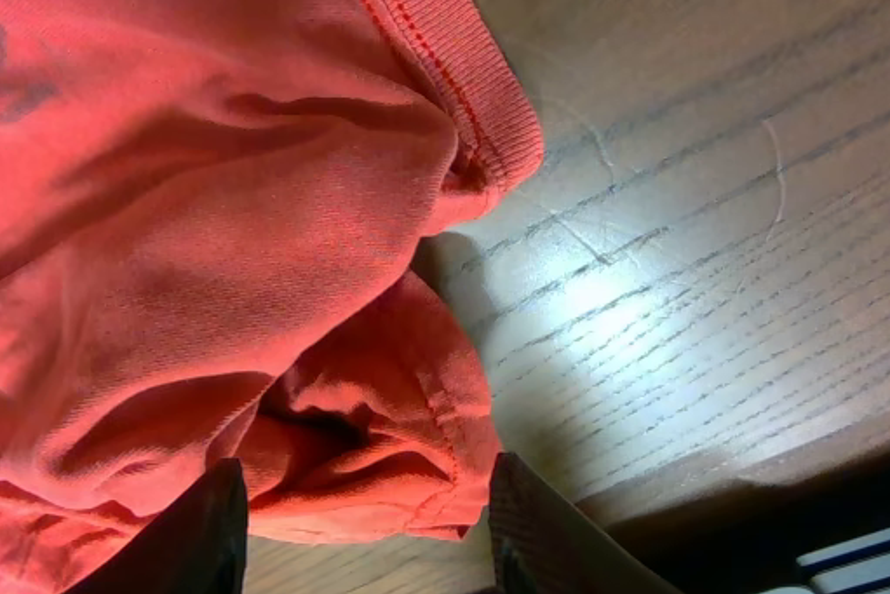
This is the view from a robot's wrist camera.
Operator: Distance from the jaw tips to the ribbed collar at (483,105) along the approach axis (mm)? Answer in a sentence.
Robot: Moving straight along its axis, the tool tip reaches the level of the ribbed collar at (483,105) after 75 mm.
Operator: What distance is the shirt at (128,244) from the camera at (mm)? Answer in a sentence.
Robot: The shirt at (128,244) is at a depth of 142 mm.
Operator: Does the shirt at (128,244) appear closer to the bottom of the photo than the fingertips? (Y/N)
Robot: N.
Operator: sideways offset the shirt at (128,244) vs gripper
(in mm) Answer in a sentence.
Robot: The lateral move that lines the hand up with the shirt at (128,244) is 60 mm left.
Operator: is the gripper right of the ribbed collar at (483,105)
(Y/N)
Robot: N
